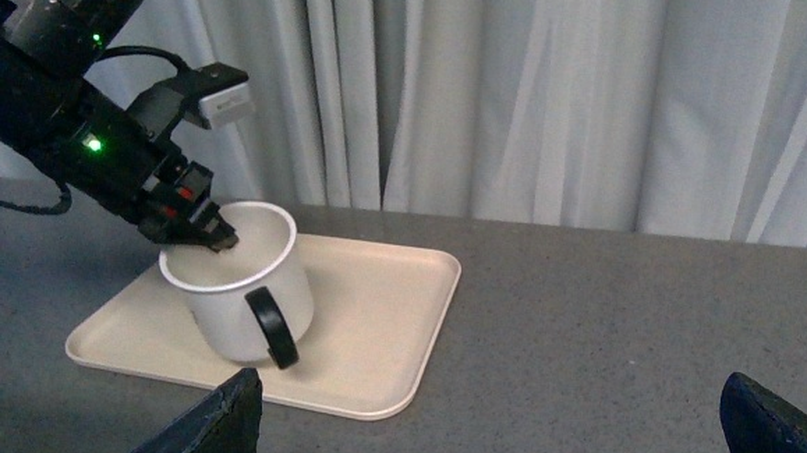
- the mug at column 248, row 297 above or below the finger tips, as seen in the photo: Above.
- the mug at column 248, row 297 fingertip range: 12.6 in.
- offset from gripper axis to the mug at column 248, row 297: Left 5.8 in, down 5.7 in.
